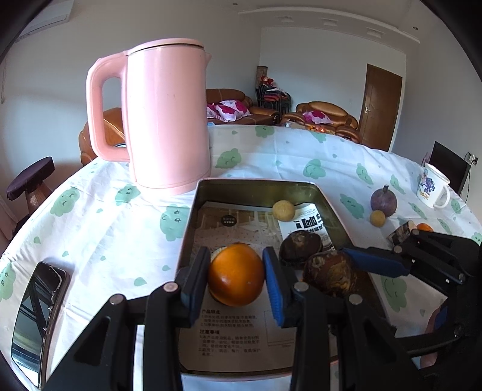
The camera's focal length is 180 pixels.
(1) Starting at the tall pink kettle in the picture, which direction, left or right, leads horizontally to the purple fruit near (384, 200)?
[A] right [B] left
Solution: [A]
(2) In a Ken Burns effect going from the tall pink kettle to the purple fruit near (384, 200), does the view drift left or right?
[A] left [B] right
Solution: [B]
